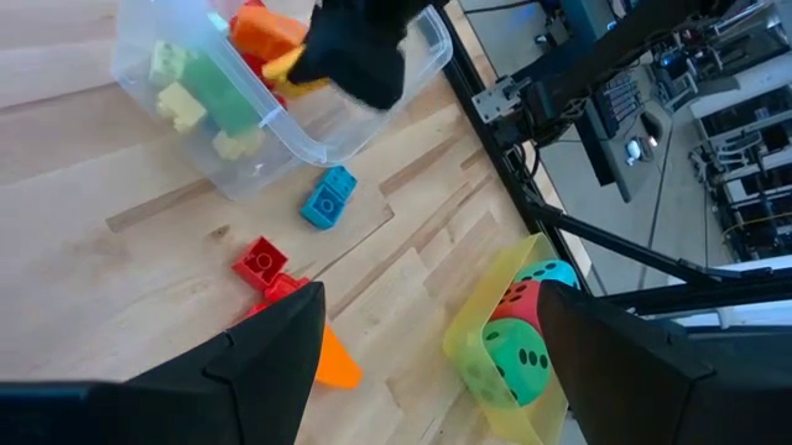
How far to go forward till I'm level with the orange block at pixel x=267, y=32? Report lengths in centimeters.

The gripper's remaining advance to be level with the orange block at pixel x=267, y=32 is 34 centimeters.

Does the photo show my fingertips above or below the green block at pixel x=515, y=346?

In the photo, the fingertips are above the green block at pixel x=515, y=346.

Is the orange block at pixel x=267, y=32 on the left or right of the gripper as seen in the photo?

In this image, the orange block at pixel x=267, y=32 sits on the gripper's left.

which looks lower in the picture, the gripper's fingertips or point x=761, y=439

In the picture, point x=761, y=439 appears lower than the gripper's fingertips.

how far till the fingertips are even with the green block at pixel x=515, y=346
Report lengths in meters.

Projected onto the approach axis, the distance from the fingertips to the green block at pixel x=515, y=346 comes to 0.29 meters.

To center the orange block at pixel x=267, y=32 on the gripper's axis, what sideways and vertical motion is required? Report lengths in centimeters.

To line the gripper up with the orange block at pixel x=267, y=32 in its own frame, it should move 14 centimeters to the left and 10 centimeters up.

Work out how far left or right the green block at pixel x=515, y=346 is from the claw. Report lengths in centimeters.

To line the gripper up with the green block at pixel x=515, y=346, it needs to move 12 centimeters to the right.

